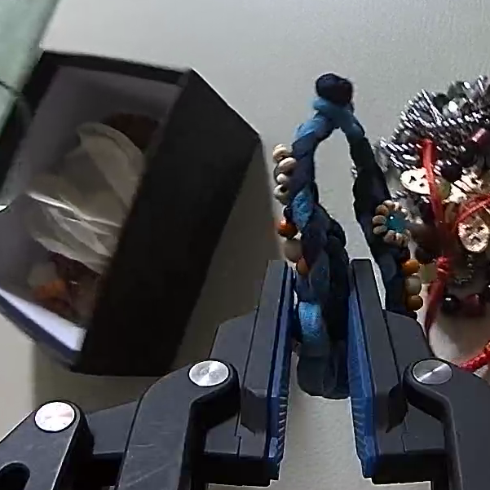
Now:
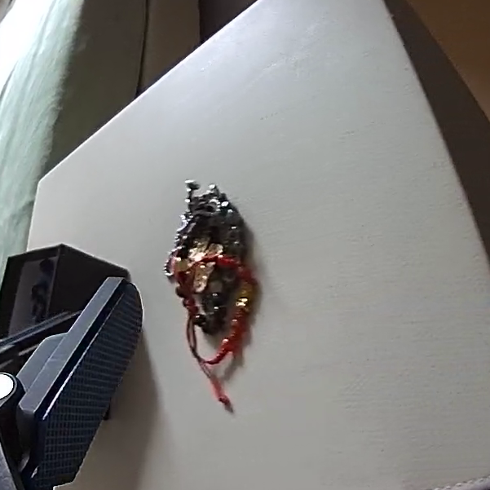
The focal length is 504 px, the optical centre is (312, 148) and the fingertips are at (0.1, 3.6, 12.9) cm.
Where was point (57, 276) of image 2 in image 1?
[173, 118]
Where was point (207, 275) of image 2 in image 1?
out of view
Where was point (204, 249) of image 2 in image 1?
[478, 178]
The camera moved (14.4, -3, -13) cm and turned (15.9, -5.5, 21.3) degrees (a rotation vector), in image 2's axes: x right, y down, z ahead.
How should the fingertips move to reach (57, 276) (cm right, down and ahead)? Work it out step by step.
In image 1: (173, 118)
Lens distortion: too large to triangulate
Depth ≈ 29.7 cm
Right of the camera ≈ -17.0 cm
Down from the camera ≈ 8.6 cm
From the fingertips = (right, down, depth) - fingertips = (-17.0, 8.6, 29.7) - (0.1, 3.6, 12.9) = (-17.1, 5.0, 16.8) cm
Between the fingers? no
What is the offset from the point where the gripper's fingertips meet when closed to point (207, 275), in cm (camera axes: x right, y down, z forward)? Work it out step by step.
In image 1: out of view, so can't triangulate
Depth ≈ 27.1 cm
Right of the camera ≈ -5.9 cm
Down from the camera ≈ 7.1 cm
From the fingertips = (right, down, depth) - fingertips = (-5.9, 7.1, 27.1) - (0.1, 3.6, 12.9) = (-6.0, 3.5, 14.2) cm
Between the fingers? no
